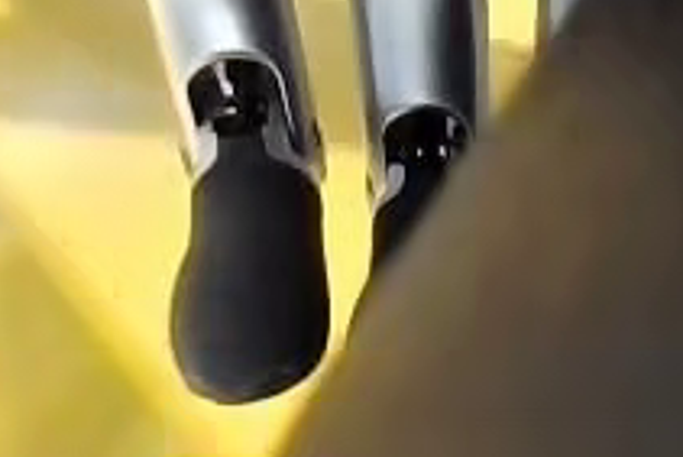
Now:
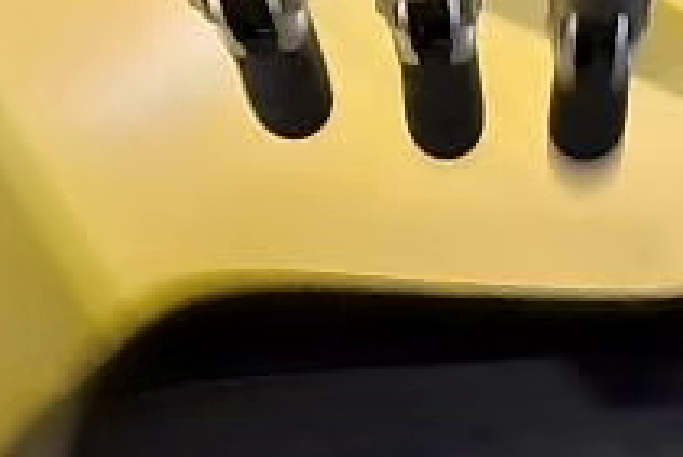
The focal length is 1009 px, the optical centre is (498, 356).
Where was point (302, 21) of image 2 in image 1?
moved
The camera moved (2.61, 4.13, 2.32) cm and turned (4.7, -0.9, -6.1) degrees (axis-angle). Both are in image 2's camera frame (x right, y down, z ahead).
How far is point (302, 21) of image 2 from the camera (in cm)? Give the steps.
In image 1: it moved, so can't triangulate
Estimated depth ≈ 13.9 cm
